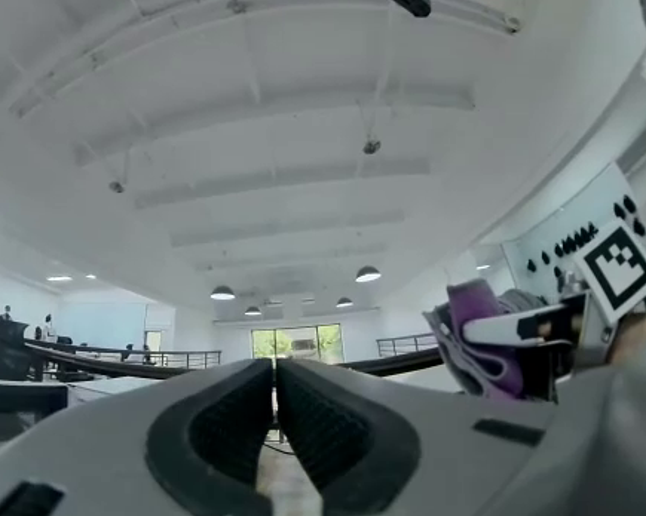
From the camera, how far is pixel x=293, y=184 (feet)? approx. 11.3 feet
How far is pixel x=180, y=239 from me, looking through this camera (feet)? approx. 13.6 feet
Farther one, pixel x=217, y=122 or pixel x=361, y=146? pixel x=361, y=146
